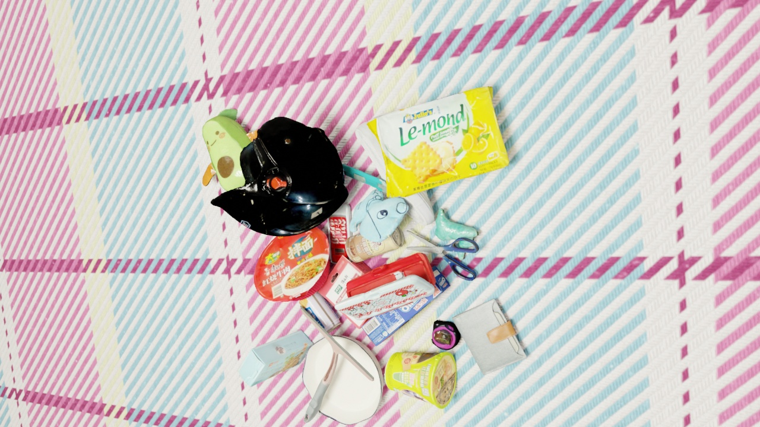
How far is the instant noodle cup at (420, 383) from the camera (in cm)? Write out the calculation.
Edge pixels: (384, 380), (456, 380)
Real size parallel to the image plane ≈ 14.9 cm
Apparent size = 456 − 384 = 72 px
Focal length ≈ 540 px
Distance from the camera = focal length × real size / apparent size = 540 × 14.9 / 72 = 111.8 cm
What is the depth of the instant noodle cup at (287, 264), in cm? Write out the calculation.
Edge pixels: (255, 266), (329, 266)
Real size parallel to the image plane ≈ 16.5 cm
Apparent size = 329 − 255 = 74 px
Distance from the camera = focal length × real size / apparent size = 540 × 16.5 / 74 = 120.4 cm
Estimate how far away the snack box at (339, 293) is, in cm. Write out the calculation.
Edge pixels: (359, 262), (334, 306)
Real size parallel to the image plane ≈ 11.1 cm
Apparent size = √((359 − 334)² + (306 − 262)²) = 51 px
Distance from the camera = focal length × real size / apparent size = 540 × 11.1 / 51 = 117.5 cm
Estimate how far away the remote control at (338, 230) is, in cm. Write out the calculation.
Edge pixels: (346, 203), (334, 264)
Real size parallel to the image plane ≈ 13.8 cm
Apparent size = √((346 − 334)² + (264 − 203)²) = 62 px
Distance from the camera = focal length × real size / apparent size = 540 × 13.8 / 62 = 120.2 cm
